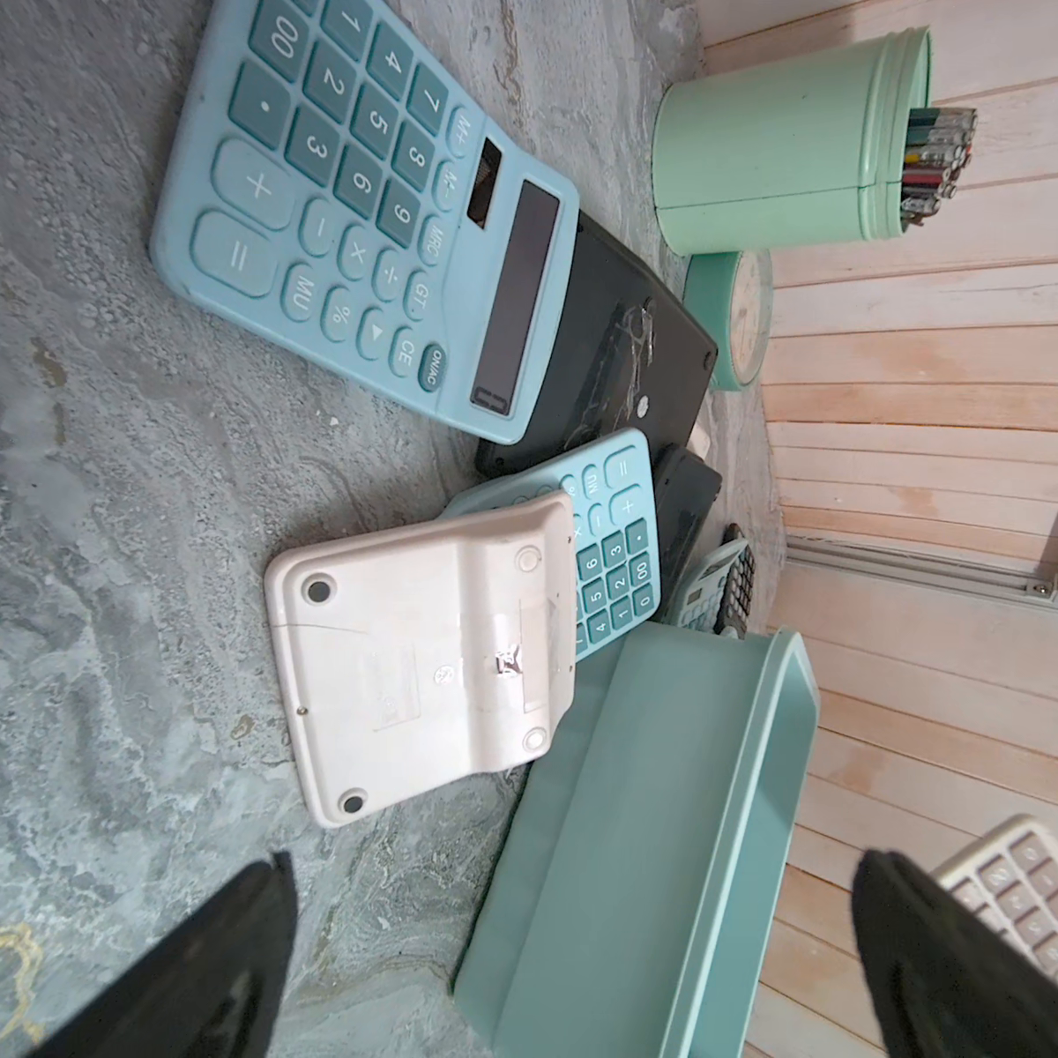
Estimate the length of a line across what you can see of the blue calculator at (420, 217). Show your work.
True size ≈ 14.4 cm
Opposite edges: (185, 105), (565, 286)
Apparent size = √((565 - 185)² + (286 - 105)²) = 421 px
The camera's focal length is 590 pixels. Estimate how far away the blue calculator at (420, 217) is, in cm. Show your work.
Distance from the camera = focal length · true size / apparent size = 590 · 14.4 / 421 = 20.2 cm
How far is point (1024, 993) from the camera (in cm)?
6.2
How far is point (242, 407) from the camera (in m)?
0.202
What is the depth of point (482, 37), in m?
0.264
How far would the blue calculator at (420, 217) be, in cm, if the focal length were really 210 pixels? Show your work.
Distance from the camera = focal length · true size / apparent size = 210 · 14.4 / 421 = 7.2 cm
